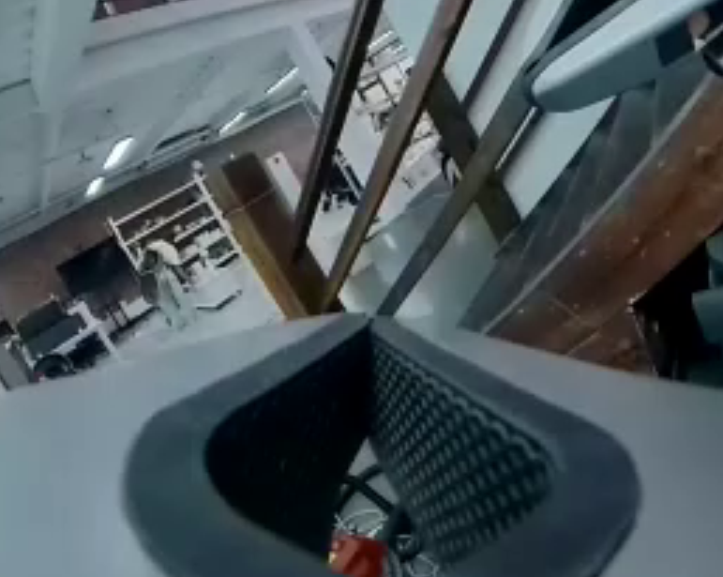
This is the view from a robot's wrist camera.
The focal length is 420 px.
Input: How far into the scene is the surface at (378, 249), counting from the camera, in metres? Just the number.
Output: 4.53
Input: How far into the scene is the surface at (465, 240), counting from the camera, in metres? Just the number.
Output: 3.22
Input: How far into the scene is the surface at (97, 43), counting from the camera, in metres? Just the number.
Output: 2.42
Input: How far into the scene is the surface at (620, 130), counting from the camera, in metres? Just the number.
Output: 1.18
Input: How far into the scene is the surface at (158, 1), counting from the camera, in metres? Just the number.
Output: 2.99
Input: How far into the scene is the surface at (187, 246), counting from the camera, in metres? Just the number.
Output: 6.48
